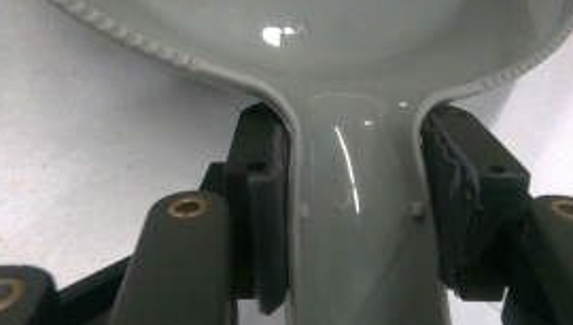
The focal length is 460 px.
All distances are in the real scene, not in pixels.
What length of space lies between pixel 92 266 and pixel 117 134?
3.4cm

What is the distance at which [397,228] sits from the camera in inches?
3.48

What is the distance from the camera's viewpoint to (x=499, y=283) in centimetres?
8.2

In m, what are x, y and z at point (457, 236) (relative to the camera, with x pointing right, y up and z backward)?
(0.031, -0.013, -0.080)

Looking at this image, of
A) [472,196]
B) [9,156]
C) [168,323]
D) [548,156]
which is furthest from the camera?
[548,156]

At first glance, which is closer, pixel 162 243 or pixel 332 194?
pixel 162 243

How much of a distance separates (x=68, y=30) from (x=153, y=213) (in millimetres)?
74

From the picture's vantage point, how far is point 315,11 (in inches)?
4.97

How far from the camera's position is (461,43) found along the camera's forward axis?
0.399 feet

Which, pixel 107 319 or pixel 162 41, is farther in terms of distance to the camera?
pixel 162 41

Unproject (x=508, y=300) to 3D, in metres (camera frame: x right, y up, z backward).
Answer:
(0.040, -0.025, -0.078)

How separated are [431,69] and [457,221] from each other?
1.95 inches

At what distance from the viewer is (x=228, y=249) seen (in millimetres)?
68

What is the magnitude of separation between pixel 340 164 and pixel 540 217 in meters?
0.04

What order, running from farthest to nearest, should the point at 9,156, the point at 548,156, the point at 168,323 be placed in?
the point at 548,156
the point at 9,156
the point at 168,323

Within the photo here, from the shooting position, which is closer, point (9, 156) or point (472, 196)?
point (472, 196)

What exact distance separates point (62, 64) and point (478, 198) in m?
0.11

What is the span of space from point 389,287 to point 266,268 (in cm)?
2.3

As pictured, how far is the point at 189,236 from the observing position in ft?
0.23

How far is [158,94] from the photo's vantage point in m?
0.13

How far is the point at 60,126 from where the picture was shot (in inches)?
4.75

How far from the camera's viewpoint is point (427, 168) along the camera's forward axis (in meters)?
0.09

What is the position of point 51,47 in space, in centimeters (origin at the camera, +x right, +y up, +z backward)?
(-6.0, 2.9, -12.4)
